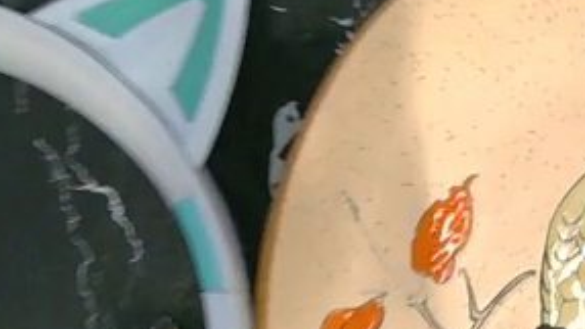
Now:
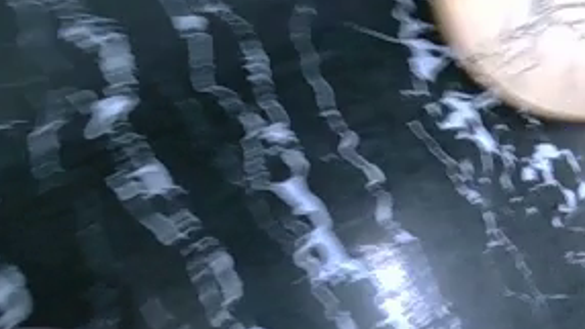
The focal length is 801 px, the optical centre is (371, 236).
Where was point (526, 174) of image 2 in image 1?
out of view
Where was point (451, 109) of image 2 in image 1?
out of view
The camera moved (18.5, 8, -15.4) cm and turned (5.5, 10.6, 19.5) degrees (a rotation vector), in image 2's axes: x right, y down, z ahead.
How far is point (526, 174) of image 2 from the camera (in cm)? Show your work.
Match in image 1: out of view, so can't triangulate
Depth by eye ≈ 43.5 cm
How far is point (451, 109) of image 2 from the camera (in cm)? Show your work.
Match in image 1: out of view, so can't triangulate
Depth by eye ≈ 42.6 cm
